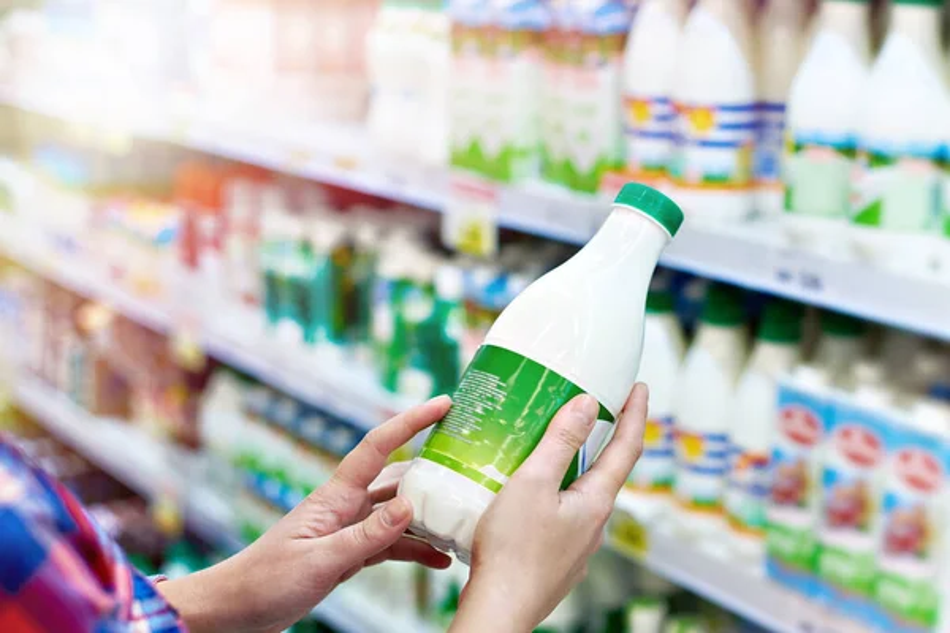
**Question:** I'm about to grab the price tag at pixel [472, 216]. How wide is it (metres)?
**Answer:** 0.06 m, roughly.

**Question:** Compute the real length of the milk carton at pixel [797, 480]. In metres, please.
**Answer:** Roughly 0.18 m.

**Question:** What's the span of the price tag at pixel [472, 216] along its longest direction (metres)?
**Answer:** About 0.08 m.

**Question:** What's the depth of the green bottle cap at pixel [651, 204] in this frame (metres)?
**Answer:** It's about 1.22 m away.

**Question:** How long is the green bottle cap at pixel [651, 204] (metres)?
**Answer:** About 0.04 m, I think.

